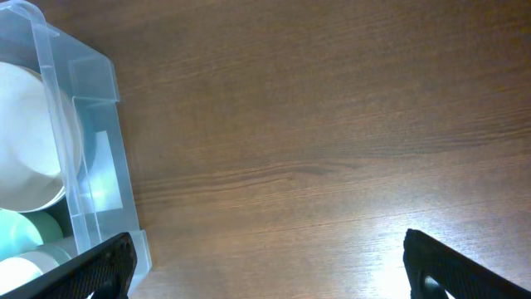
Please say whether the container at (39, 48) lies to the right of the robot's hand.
No.

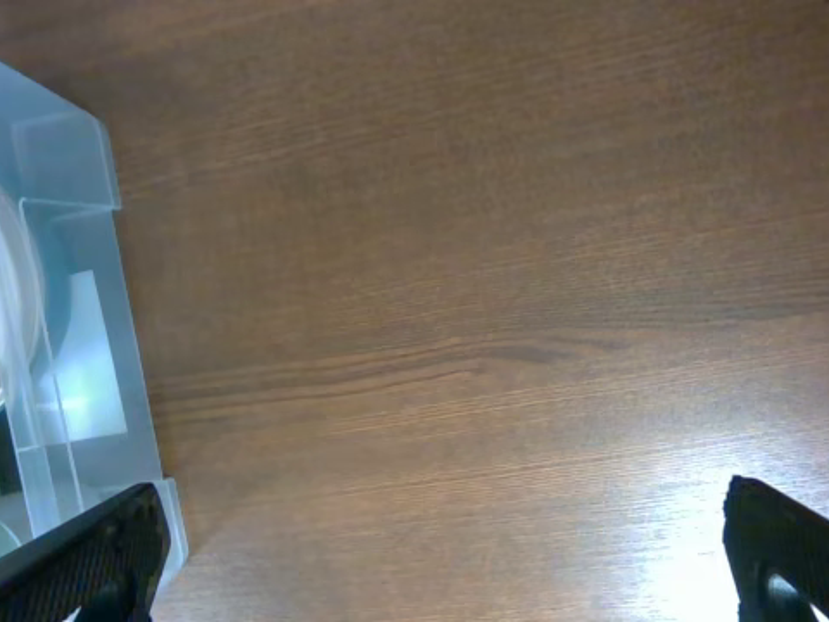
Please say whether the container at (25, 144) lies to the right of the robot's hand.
No.

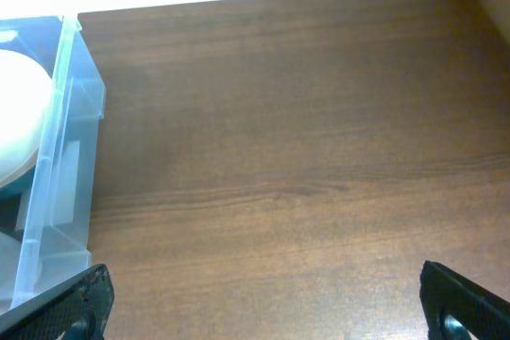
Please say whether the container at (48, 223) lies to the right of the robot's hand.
No.

